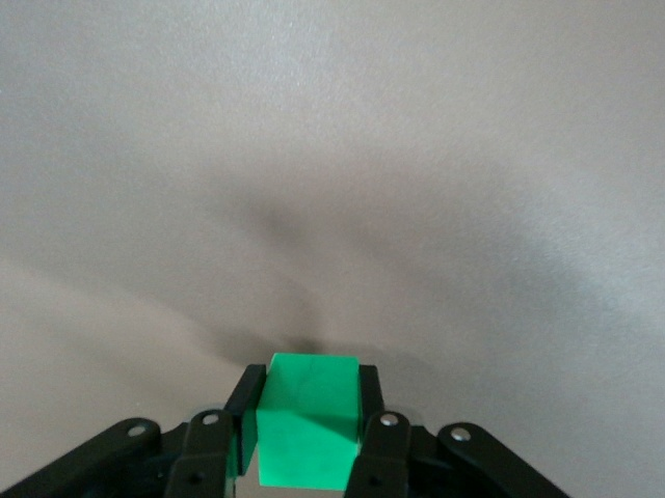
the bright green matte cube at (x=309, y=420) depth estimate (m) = 0.129
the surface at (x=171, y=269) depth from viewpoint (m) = 0.181
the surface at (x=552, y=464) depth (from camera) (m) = 0.191
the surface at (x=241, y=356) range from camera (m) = 0.191
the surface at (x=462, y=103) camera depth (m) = 0.150
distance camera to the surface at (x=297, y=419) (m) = 0.129
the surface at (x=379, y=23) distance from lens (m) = 0.144
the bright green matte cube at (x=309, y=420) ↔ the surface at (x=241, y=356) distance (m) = 0.071
